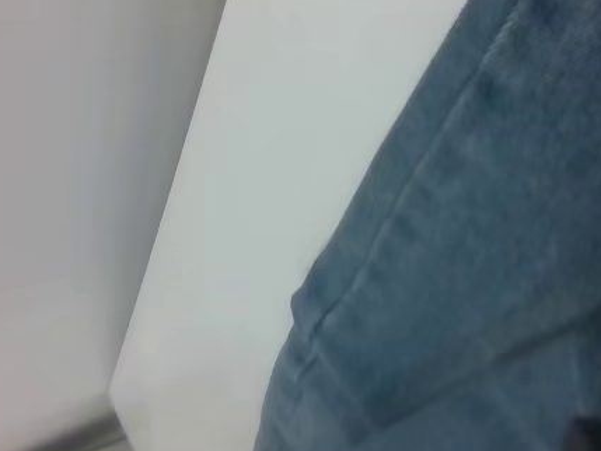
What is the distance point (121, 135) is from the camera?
0.458 meters

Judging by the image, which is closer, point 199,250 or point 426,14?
point 426,14

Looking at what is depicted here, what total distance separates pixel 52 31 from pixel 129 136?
106mm

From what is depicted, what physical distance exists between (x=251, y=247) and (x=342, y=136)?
4.67 inches

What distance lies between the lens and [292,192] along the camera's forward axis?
333mm

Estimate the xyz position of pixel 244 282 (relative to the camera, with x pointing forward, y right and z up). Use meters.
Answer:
(0.414, -0.027, -0.028)

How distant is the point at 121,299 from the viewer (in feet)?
2.182

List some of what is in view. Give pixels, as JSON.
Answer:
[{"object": "denim", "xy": [562, 185]}]

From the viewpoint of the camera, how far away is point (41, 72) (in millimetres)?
384

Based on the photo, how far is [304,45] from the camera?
286mm

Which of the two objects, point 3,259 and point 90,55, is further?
point 3,259

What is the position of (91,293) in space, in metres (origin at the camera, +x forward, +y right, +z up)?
(0.627, -0.152, -0.050)

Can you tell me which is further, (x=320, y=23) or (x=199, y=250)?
(x=199, y=250)

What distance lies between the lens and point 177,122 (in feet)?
1.550

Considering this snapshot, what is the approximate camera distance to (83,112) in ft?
1.391

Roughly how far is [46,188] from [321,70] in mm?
240

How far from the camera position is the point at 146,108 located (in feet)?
1.468

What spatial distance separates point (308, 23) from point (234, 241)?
0.498ft
